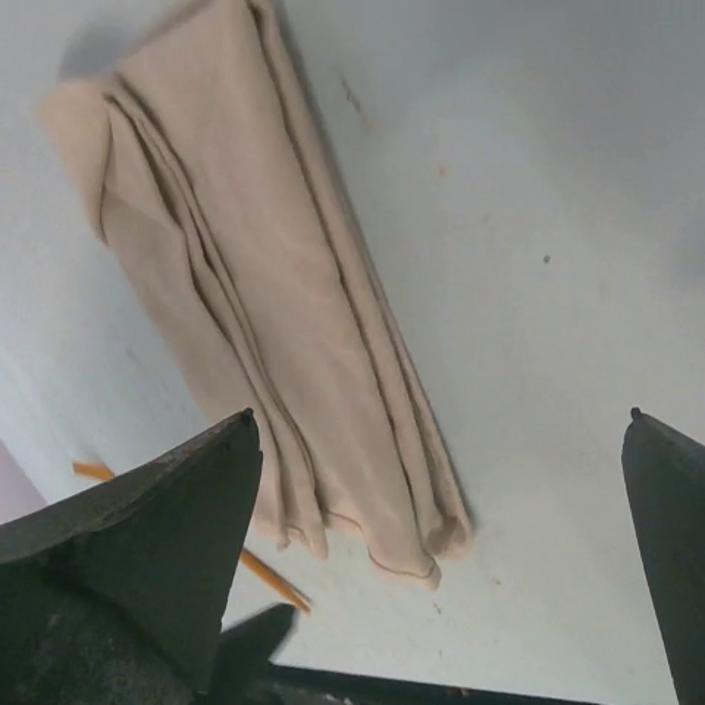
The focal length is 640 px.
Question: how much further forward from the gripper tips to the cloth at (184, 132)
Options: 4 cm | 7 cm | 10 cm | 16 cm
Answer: 16 cm

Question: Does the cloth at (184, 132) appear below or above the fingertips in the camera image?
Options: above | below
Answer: above

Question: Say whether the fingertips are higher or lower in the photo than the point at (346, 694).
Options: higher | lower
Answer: higher

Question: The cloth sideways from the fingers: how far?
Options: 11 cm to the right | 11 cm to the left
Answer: 11 cm to the left

